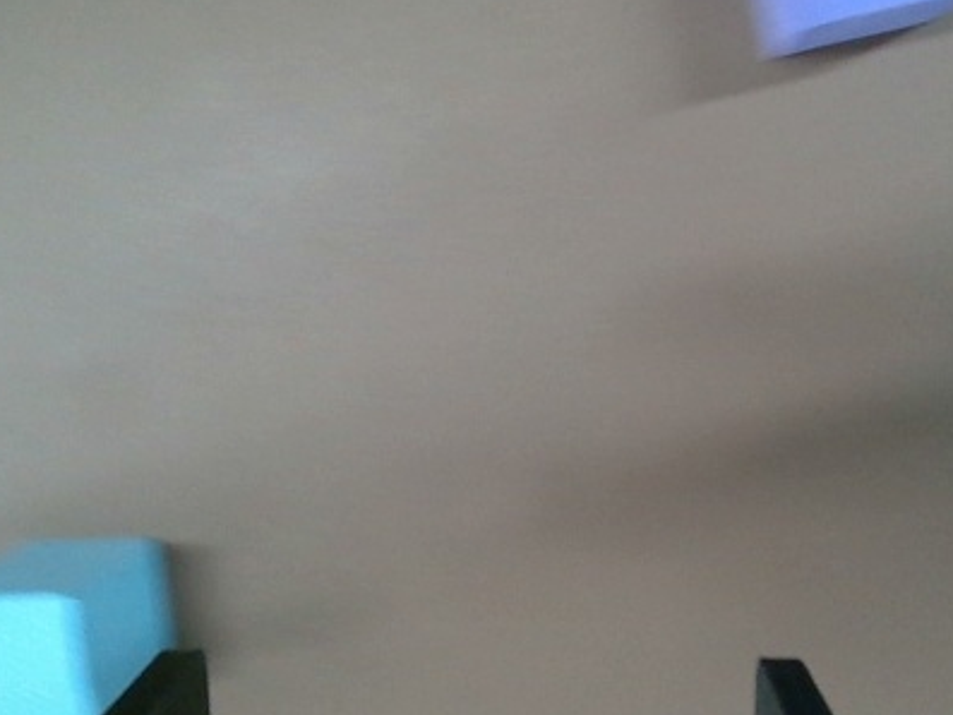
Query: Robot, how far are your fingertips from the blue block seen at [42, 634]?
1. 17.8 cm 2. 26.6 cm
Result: 2.
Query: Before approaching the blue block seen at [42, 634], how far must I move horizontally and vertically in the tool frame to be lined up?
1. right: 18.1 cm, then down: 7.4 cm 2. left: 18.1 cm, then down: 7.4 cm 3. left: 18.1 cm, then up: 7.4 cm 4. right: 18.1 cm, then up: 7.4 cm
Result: 2.
